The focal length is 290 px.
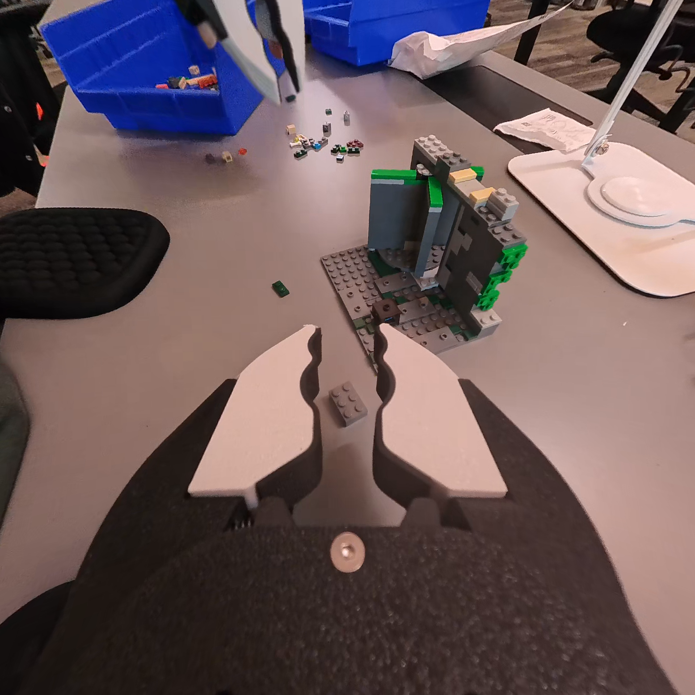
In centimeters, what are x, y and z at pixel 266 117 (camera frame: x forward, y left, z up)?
(43.2, 12.0, 34.0)

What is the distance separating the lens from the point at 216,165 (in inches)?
14.30

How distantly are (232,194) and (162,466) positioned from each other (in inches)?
13.45

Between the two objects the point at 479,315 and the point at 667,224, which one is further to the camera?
the point at 667,224

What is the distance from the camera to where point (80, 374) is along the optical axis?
0.21 m

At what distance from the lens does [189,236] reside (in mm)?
293

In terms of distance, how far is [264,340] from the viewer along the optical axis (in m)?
0.23

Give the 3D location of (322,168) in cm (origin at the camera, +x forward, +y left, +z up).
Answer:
(35.4, 3.0, 21.7)

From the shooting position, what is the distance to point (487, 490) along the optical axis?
0.06m

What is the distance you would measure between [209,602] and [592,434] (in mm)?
221

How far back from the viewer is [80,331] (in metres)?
0.23

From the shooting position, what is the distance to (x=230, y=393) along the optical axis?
0.09m

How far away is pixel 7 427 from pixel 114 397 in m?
0.06

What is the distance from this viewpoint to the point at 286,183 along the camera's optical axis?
33.8 centimetres

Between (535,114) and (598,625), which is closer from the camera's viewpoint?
(598,625)

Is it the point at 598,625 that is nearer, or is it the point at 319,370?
the point at 598,625

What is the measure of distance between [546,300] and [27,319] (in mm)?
428
